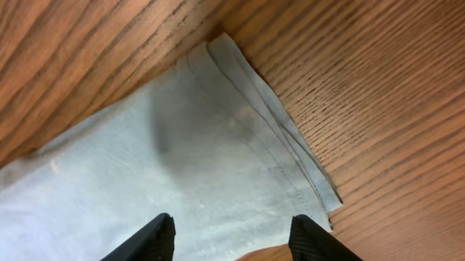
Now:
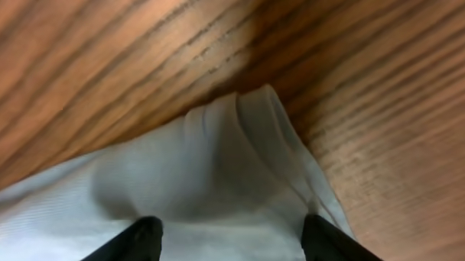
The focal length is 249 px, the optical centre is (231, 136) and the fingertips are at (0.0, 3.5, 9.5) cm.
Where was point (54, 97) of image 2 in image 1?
[80, 63]
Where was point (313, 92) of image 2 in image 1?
[262, 39]
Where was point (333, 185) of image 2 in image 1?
[287, 107]
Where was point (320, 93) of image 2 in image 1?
[267, 39]
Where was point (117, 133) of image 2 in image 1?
[129, 86]
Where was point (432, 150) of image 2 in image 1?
[350, 74]
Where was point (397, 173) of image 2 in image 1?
[330, 93]
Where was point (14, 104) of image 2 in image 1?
[50, 73]
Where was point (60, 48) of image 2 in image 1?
[81, 26]
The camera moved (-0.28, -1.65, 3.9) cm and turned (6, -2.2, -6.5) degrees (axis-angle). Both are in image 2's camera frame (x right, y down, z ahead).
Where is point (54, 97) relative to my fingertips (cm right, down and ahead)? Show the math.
Match in image 1: (80, 63)
Lens distortion: small
Corrected for the turn = (80, 63) rotated by (-6, 2.2, 6.5) degrees = (104, 77)
Parallax in x = 104 - 54 = 50 px
Pixels from centre = 104 - 231 = -127 px
Depth = (focal length × move right - pixels from centre × move ahead) / parallax = (249 × (-0.28) - (-127) × 3.9) / 50 = (-69.72 - (-495.3)) / 50 = 425.58 / 50 = 8.5 cm
Right of the camera = (x - centre x) × depth / focal length = (54 - 231) × 8.5 / 249 = -6.0 cm
Down from the camera = (y - centre y) × depth / focal length = (97 - 136) × 8.5 / 249 = -1.3 cm
From the fingertips = (right, down, depth) - fingertips = (-6.0, -1.3, 8.5) - (0.0, 3.5, 9.5) = (-6.0, -4.8, -1.0) cm
Between the fingers? no
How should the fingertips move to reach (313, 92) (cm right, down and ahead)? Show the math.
Match in image 1: (262, 39)
Lens distortion: small
Corrected for the turn = (262, 39) rotated by (-6, 2.2, 6.5) degrees = (280, 72)
Parallax in x = 280 - 313 = -33 px
Pixels from centre = 280 - 231 = 49 px
Depth = (focal length × move right - pixels from centre × move ahead) / parallax = (249 × (-0.28) - 49 × 3.9) / (-33) = (-69.72 - 191.1) / (-33) = -260.82 / (-33) = 7.9 cm
Right of the camera = (x - centre x) × depth / focal length = (313 - 231) × 7.9 / 249 = 2.6 cm
Down from the camera = (y - centre y) × depth / focal length = (92 - 136) × 7.9 / 249 = -1.4 cm
From the fingertips = (right, down, depth) - fingertips = (2.6, -1.4, 7.9) - (0.0, 3.5, 9.5) = (2.6, -4.9, -1.6) cm
Between the fingers? no
